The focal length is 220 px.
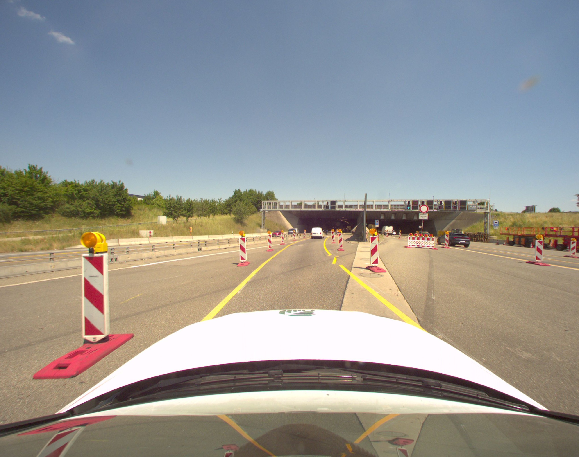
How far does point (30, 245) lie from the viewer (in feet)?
67.9

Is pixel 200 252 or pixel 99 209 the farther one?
pixel 99 209

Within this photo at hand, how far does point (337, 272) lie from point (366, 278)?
1.24 meters

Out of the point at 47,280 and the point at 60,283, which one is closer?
the point at 60,283

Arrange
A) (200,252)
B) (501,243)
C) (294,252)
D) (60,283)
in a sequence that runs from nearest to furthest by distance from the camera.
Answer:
(60,283) < (294,252) < (200,252) < (501,243)

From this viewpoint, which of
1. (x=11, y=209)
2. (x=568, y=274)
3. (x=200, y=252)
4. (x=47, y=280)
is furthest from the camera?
(x=11, y=209)

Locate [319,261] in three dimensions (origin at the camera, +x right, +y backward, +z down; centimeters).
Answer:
(144, -1048, 155)

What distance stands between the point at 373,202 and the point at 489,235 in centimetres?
2363

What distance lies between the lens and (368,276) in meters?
6.88

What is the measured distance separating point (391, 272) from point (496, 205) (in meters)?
57.7

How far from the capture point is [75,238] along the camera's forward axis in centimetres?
2512

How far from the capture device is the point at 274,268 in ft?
28.7

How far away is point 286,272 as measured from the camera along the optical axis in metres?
7.76

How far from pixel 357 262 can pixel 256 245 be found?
14.8 m

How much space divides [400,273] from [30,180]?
48.8 metres

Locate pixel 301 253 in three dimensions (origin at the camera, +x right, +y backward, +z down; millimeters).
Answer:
(789, -14542, 1611)

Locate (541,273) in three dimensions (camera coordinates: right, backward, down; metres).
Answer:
(9.84, -8.33, 1.75)

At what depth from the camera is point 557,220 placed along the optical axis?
37.5 meters

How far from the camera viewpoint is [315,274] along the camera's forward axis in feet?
24.1

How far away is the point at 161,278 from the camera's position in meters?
7.33

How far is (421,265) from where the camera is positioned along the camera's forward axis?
372 inches

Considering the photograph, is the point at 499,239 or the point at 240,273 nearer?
the point at 240,273

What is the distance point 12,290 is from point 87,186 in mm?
45382
